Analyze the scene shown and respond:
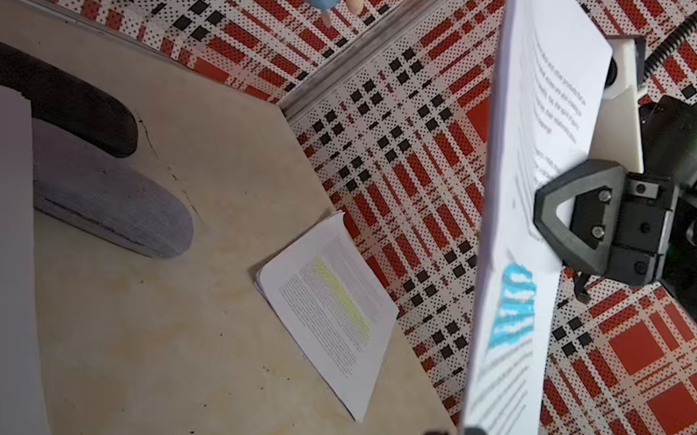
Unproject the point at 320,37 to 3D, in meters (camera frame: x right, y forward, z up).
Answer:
(-0.045, 0.859, 0.318)

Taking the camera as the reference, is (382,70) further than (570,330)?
Yes

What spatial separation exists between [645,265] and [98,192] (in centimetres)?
41.7

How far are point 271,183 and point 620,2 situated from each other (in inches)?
26.68

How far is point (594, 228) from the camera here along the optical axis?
9.53 inches

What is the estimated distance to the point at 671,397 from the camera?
2.211 ft

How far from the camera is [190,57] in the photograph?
774 millimetres

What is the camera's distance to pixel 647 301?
69.0cm

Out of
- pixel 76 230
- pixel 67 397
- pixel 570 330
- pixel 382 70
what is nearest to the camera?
pixel 67 397

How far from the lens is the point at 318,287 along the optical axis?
0.672 metres

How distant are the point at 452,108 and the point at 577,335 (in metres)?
0.467

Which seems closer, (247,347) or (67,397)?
(67,397)

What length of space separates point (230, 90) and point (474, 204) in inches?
18.32

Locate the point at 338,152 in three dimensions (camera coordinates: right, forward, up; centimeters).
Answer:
(-1.2, 96.0, 12.9)

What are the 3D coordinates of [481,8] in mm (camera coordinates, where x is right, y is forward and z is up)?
(262, 824, 385)

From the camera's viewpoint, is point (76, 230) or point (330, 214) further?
point (330, 214)

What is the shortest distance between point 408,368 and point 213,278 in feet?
1.257

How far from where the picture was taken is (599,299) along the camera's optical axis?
2.380ft

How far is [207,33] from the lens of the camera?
0.747 metres

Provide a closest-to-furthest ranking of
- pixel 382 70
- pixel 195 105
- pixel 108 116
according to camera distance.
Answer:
pixel 108 116 → pixel 195 105 → pixel 382 70

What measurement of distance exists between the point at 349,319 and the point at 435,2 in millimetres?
589

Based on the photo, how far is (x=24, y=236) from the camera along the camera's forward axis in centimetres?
37.0

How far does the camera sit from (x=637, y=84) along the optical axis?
0.241m
